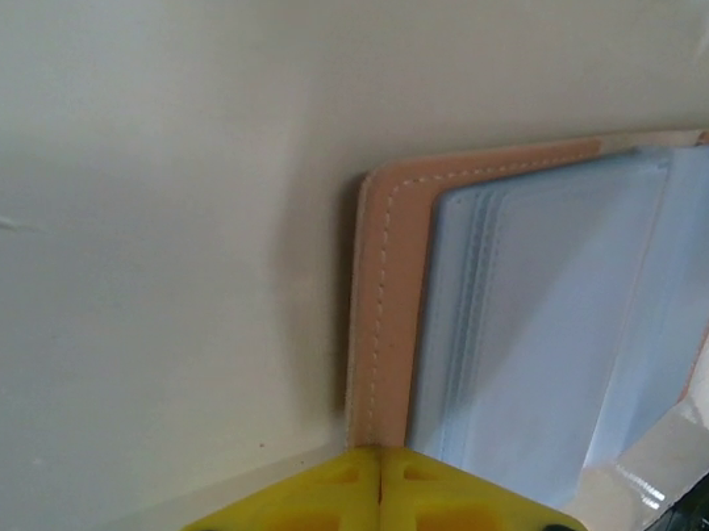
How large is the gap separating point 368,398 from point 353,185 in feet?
0.11

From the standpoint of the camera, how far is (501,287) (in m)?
0.09

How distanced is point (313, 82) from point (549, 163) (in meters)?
0.05

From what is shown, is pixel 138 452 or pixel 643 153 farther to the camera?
pixel 643 153

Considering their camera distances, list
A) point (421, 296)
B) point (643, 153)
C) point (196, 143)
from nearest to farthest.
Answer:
point (196, 143) → point (421, 296) → point (643, 153)

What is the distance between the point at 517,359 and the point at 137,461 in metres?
0.07

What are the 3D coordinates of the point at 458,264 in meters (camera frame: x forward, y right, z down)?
(0.082, 0.017, 0.000)

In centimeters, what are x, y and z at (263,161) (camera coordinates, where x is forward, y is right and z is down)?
(6.5, -1.1, -1.3)

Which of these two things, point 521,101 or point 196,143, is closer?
point 196,143

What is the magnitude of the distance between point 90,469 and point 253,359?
25 mm

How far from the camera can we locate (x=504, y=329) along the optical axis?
0.10m

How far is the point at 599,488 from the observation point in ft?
0.65

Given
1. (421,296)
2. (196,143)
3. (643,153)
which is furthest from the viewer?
(643,153)

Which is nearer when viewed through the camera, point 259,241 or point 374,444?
point 259,241

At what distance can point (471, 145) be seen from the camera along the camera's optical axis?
0.277ft

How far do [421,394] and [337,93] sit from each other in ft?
0.17

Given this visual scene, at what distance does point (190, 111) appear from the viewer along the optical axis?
0.06m

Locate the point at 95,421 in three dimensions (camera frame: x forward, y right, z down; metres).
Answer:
(0.064, -0.032, 0.019)

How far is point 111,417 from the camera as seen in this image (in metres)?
0.07

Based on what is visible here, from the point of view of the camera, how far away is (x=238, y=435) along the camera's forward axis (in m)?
0.08

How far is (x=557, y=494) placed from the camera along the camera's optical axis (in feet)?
0.45

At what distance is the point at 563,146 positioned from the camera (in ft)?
0.30
